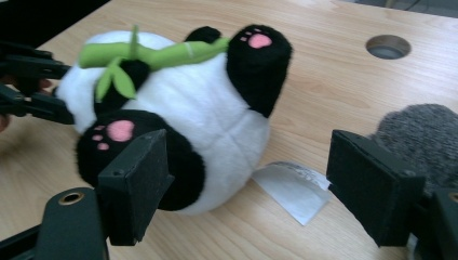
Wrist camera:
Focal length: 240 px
<question>Direction in the image for moving the white sewn-in label @ (294, 190) to the green bamboo sprig @ (157, 55)? Choose up or down.
1. down
2. up</question>
<answer>2. up</answer>
<question>For the white sewn-in label @ (294, 190) to end up at the green bamboo sprig @ (157, 55), does it shift right or left?
1. right
2. left</question>
<answer>2. left</answer>
<question>Can you tell me if the white sewn-in label @ (294, 190) is too wide for a gripper that opens to 5 inches?
1. Yes
2. No</question>
<answer>2. No</answer>
